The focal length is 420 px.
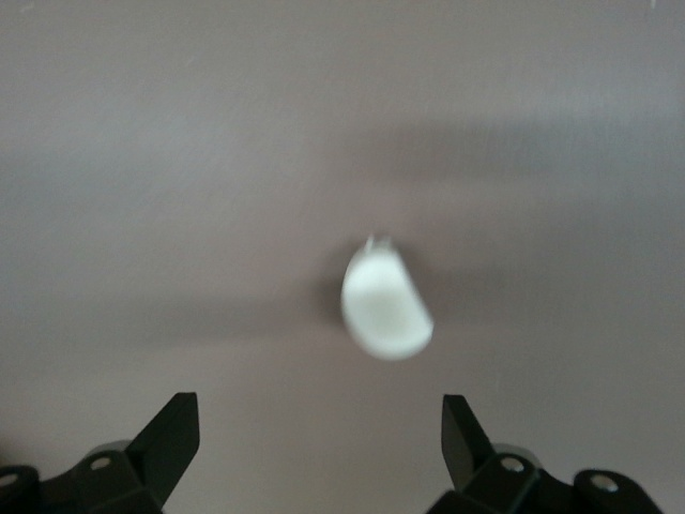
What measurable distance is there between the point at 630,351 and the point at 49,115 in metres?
0.402

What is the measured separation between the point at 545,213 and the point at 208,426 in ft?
0.891

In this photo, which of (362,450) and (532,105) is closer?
(532,105)

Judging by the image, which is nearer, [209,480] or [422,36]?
[422,36]

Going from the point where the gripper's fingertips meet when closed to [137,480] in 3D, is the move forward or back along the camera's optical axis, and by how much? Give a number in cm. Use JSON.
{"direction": "back", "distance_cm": 6.4}

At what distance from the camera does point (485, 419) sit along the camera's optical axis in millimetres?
298

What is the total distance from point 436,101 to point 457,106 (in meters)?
0.013

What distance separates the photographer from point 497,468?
103mm

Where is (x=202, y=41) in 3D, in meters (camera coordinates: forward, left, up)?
(0.231, 0.080, 0.124)

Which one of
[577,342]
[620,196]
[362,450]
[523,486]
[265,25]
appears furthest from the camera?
[362,450]

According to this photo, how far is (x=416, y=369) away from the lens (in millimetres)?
287

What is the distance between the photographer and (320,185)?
253 mm

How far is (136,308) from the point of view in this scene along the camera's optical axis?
10.72 inches

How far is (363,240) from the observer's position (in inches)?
10.33

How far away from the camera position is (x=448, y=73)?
237mm

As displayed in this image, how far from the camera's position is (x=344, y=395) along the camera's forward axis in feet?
0.955

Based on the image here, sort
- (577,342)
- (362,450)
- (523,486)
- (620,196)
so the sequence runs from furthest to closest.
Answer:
1. (362,450)
2. (577,342)
3. (620,196)
4. (523,486)

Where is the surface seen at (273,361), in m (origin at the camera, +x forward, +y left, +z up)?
(0.283, 0.049, -0.068)

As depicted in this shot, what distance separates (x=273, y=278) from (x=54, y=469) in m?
0.225

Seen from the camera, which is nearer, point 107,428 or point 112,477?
point 112,477

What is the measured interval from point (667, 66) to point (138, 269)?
1.116ft

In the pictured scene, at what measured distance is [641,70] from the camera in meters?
0.237

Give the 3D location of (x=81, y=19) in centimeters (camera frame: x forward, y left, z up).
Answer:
(22.7, 14.6, 13.4)

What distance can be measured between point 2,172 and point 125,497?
25.0cm

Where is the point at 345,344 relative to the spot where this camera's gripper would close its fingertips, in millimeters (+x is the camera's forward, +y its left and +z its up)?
(117, -10, 6)

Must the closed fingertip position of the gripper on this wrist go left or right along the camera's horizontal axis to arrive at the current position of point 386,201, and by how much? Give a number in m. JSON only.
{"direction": "right", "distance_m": 0.036}

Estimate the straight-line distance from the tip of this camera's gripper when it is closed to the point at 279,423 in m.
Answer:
0.147
